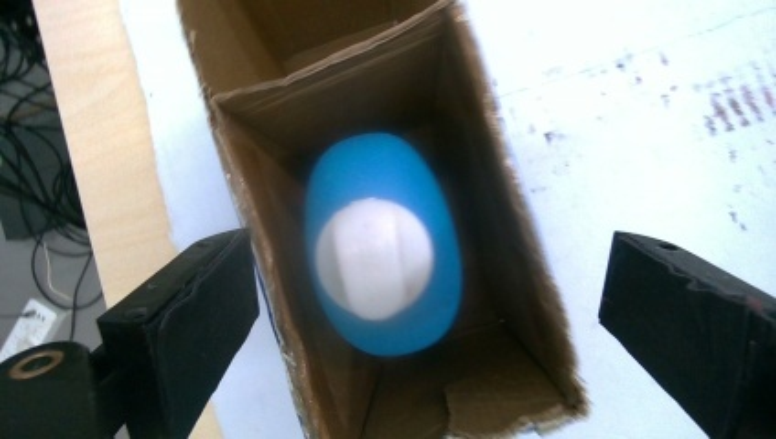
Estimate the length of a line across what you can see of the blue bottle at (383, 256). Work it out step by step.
Real size ≈ 7.9 cm
Opposite edges: (355, 135), (407, 354)
Apparent size = √((407 − 355)² + (354 − 135)²) = 225 px
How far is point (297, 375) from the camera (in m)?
0.143
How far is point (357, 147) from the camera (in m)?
0.140
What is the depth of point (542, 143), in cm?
29.9
